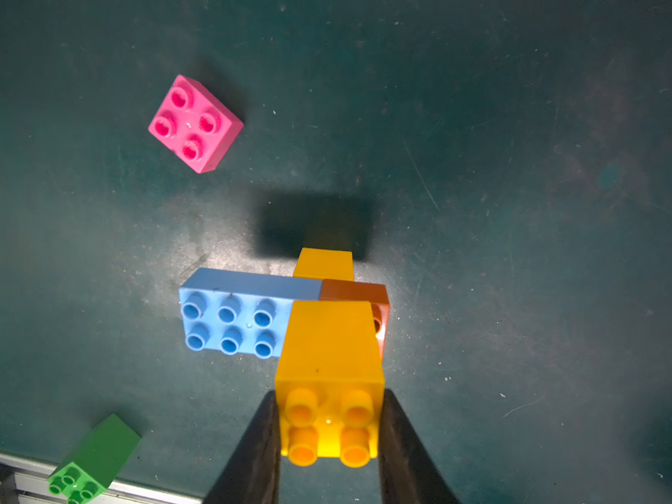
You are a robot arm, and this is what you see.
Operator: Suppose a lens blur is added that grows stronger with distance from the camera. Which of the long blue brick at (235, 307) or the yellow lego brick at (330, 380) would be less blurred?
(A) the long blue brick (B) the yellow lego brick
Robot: (B)
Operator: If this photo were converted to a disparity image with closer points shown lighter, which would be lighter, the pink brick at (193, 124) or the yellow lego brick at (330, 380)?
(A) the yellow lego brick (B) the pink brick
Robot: (A)
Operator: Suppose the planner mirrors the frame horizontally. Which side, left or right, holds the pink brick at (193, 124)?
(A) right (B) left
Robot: (A)
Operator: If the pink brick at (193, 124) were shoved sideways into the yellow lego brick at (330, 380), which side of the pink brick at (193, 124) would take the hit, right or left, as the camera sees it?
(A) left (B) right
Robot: (B)
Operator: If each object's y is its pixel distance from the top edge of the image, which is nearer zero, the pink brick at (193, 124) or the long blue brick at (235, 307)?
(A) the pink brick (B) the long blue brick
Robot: (A)
